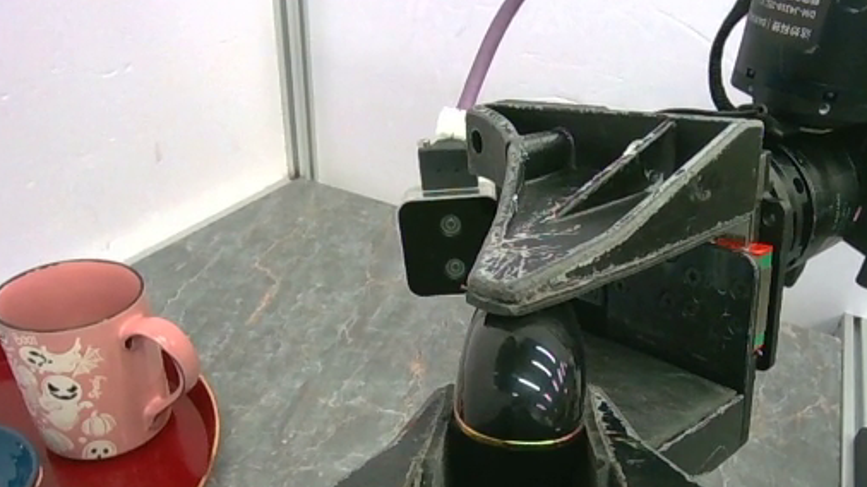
how far is the case at pixel (516, 480) away from the gripper tips
=> around 35 mm
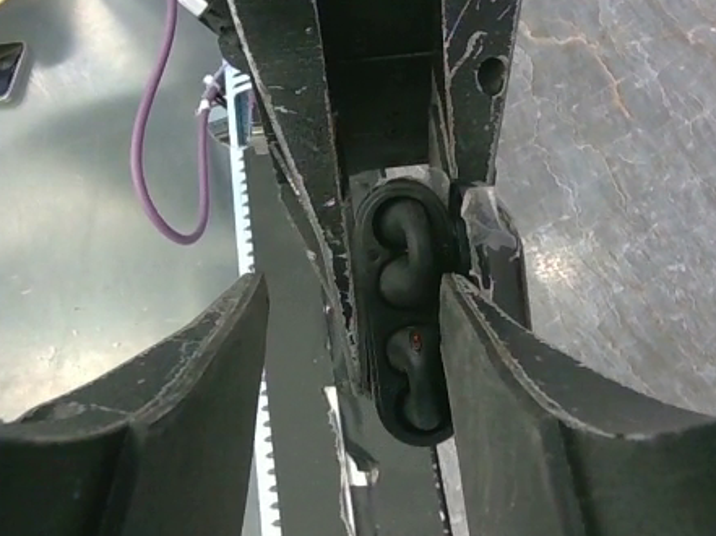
how far is the open charging case at pixel (403, 346) away from the gripper tips
=> around 20 mm
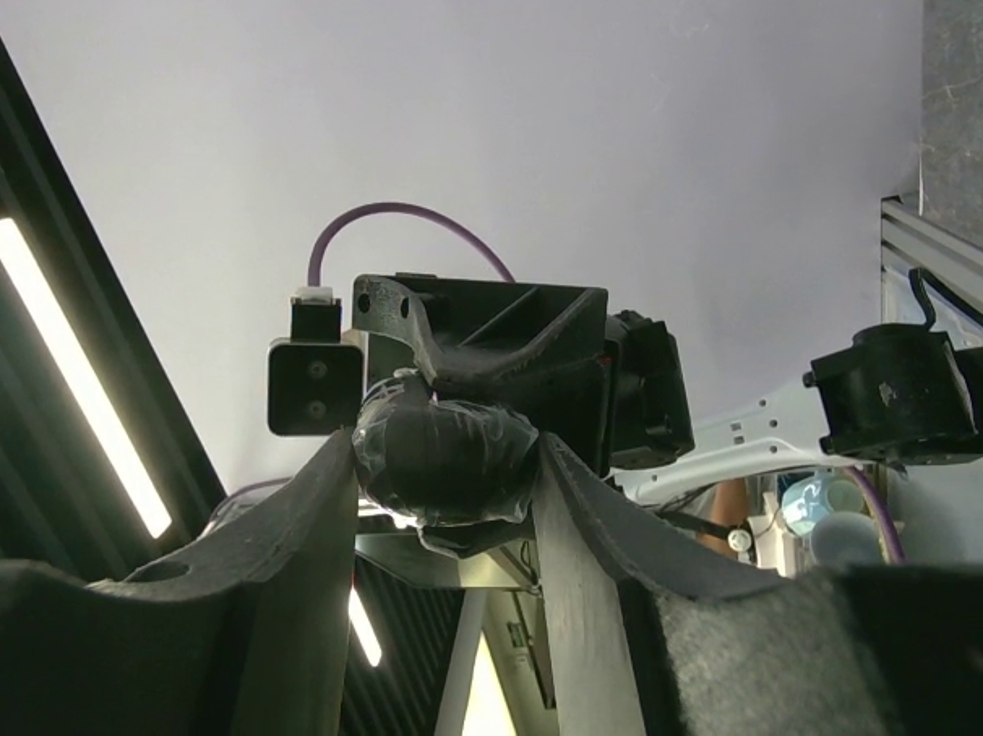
how far is the case at pixel (440, 449) away from the gripper tips
=> around 26 mm
